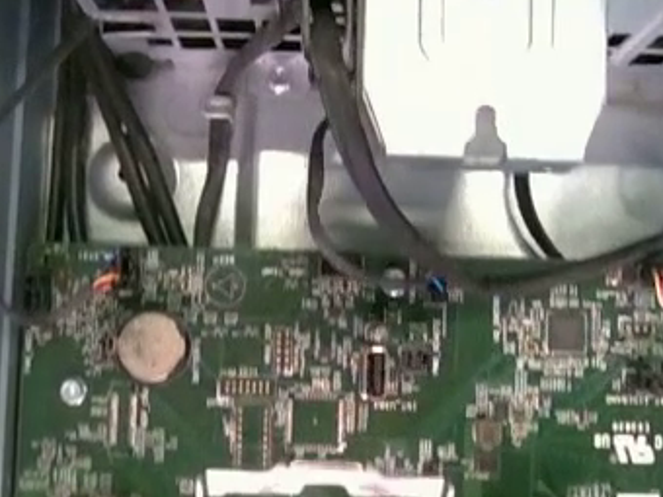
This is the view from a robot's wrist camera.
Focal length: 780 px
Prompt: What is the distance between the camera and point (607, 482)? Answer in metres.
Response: 0.227m from the camera.

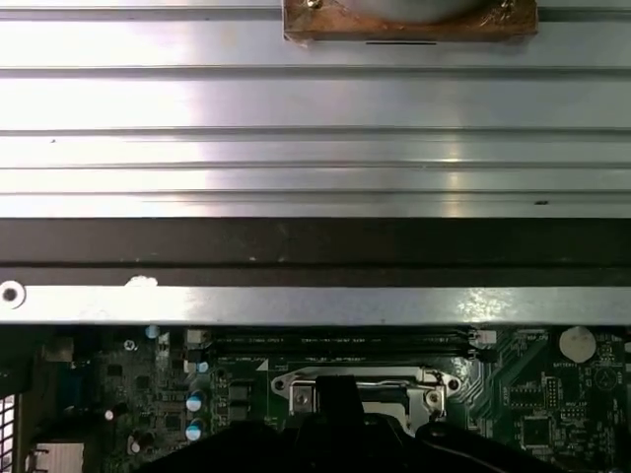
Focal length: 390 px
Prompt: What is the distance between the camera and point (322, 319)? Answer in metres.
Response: 0.067m from the camera.

